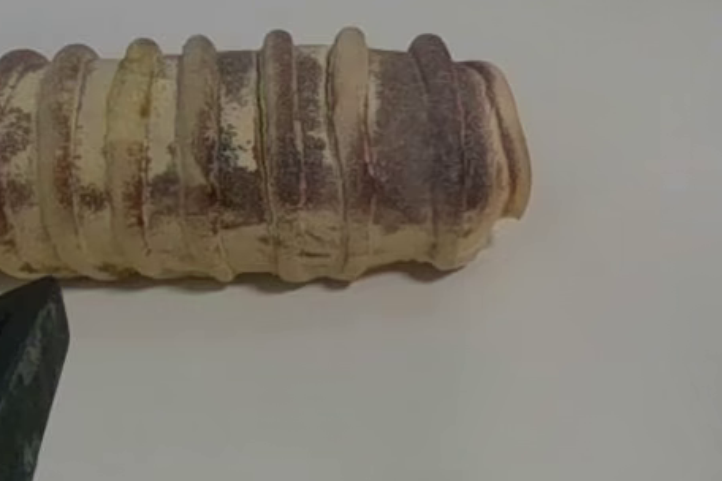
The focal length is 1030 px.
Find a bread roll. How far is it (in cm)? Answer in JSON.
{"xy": [216, 159], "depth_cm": 26.4}
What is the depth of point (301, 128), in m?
0.266
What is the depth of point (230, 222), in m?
0.270
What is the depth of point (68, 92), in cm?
27.5
